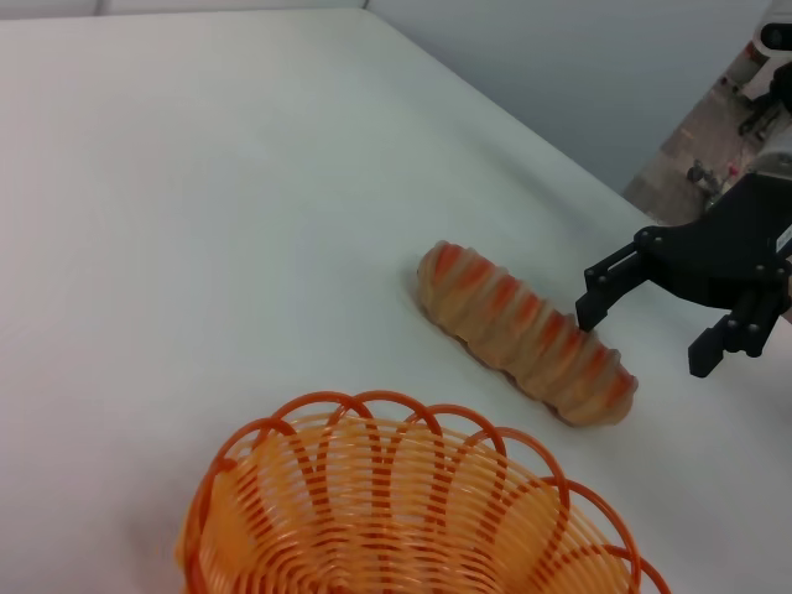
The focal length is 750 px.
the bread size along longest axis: 14 cm
